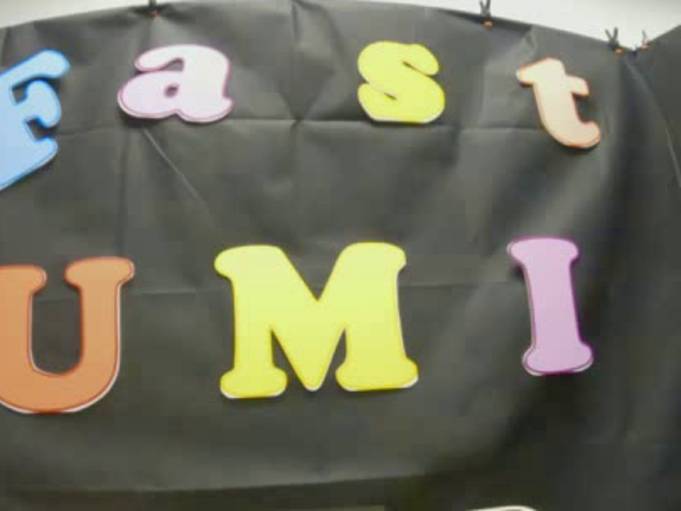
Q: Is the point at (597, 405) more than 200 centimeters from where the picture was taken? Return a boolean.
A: False
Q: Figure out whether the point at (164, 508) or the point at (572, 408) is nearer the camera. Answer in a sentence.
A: Pretty sure it's the point at (164, 508).
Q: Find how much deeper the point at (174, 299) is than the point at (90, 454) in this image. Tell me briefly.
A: 14.6 centimeters more distance.
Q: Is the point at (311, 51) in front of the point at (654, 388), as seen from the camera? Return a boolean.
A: False
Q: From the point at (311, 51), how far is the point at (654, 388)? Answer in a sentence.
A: The distance is about 110.7 centimeters.
